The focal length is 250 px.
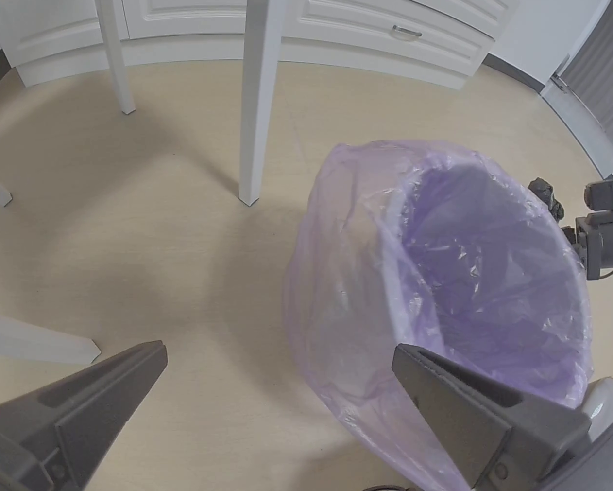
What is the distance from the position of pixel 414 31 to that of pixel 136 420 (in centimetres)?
110.3

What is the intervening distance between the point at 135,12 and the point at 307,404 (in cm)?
87.2

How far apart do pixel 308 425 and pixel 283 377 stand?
73mm

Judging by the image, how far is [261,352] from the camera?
315mm

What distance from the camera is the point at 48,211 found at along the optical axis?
0.300m

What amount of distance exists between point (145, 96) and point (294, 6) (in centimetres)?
44.8

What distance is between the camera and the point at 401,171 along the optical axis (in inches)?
6.54

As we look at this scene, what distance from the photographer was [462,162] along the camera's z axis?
185 mm

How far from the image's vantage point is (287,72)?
2.007 feet

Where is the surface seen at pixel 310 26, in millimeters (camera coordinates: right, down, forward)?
(26, -597, 545)

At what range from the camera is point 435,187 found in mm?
193

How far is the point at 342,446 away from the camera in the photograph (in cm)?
28.7

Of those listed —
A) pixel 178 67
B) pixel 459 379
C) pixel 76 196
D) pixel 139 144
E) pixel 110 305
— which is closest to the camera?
pixel 459 379

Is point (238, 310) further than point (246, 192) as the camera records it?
No

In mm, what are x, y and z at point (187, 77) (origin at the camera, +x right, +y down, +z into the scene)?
(-299, -431, 516)

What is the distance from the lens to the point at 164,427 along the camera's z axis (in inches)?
9.62

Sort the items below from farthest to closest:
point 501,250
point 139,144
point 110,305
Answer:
point 139,144, point 110,305, point 501,250

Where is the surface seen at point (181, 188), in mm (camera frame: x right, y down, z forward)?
(-210, -95, 385)

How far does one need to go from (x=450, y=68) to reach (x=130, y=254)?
1.126 metres

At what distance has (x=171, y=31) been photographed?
0.451 m

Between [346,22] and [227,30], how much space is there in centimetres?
33.3

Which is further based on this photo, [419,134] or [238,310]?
[419,134]

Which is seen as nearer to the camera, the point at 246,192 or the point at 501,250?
the point at 501,250
